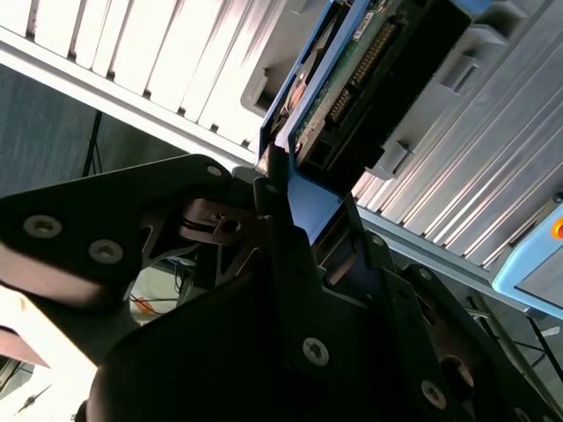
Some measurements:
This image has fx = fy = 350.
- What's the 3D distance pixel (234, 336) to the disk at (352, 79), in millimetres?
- 95 mm
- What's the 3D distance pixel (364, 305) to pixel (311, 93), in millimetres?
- 101 mm
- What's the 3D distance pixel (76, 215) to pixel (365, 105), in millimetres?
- 94 mm
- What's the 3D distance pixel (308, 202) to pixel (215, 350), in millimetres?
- 80 mm
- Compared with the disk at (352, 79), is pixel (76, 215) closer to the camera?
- yes
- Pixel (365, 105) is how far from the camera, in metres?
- 0.120 m
